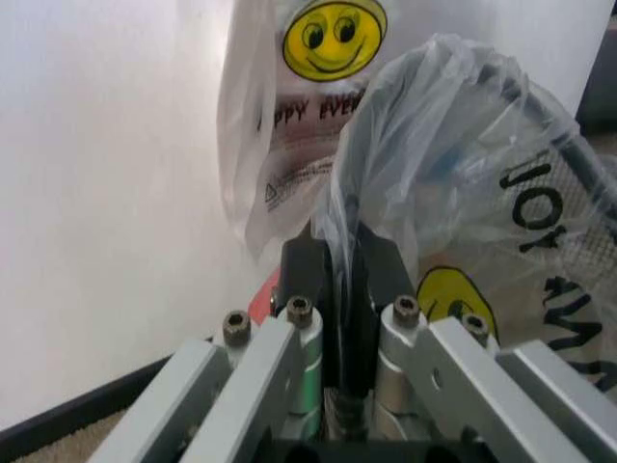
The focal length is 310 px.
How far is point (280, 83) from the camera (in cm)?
35.7
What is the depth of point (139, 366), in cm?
48.2
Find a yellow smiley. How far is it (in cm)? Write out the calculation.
Position in the image: (333, 39)
Edge pixels: (283, 40), (381, 40)
Apparent size = 381 − 283 = 98 px
Actual size ≈ 10.6 cm
Depth = focal length × actual size ÷ apparent size = 310 × 10.6 ÷ 98 = 33.5 cm
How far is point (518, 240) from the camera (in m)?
0.203
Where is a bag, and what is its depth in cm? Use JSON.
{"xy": [461, 163], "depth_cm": 17.8}
